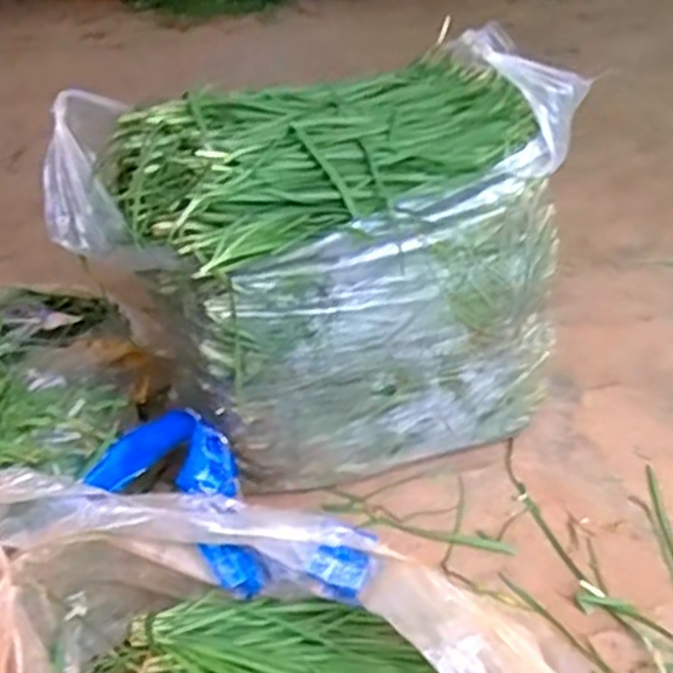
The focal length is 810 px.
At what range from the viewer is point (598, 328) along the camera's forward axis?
1.403m

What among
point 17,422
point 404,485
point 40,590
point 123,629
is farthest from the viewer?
point 404,485

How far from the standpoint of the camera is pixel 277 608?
904mm

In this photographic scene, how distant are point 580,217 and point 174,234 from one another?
1.166 metres

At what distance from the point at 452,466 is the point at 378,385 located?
0.250 m

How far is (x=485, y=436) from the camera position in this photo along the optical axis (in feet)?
3.649

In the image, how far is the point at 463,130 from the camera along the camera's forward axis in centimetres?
88.8

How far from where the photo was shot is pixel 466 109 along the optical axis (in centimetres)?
91.3

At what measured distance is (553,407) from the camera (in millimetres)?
1237

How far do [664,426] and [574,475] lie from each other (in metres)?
0.187

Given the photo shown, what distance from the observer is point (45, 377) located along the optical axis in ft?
3.266

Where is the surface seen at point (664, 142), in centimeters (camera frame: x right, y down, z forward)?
(83.3, -49.3, 201.9)

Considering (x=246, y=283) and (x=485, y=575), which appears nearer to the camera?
(x=246, y=283)

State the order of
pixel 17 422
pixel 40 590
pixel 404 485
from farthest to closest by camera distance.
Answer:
pixel 404 485 > pixel 17 422 > pixel 40 590

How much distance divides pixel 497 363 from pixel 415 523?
0.244 meters

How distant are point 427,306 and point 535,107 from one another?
24.4 cm

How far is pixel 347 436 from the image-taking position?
39.87 inches

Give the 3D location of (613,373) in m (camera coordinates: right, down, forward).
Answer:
(0.453, 0.060, 1.294)

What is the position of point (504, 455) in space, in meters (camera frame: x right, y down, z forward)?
(0.245, 0.173, 1.161)

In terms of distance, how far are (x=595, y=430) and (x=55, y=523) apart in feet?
2.582

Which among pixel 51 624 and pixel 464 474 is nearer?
pixel 51 624

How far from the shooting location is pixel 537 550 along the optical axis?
3.349 feet
